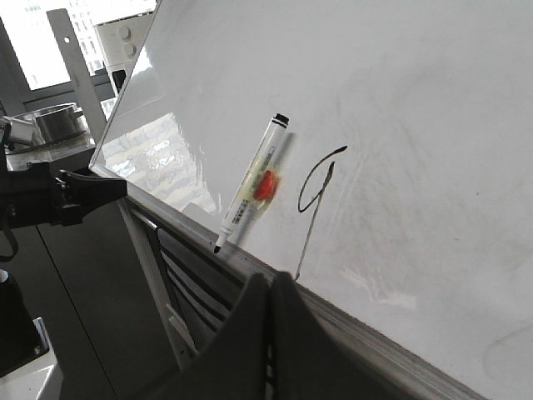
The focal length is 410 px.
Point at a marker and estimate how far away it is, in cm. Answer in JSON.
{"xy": [272, 137], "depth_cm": 35.6}
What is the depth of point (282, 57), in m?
0.43
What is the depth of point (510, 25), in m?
0.25
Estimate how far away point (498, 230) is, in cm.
21.5
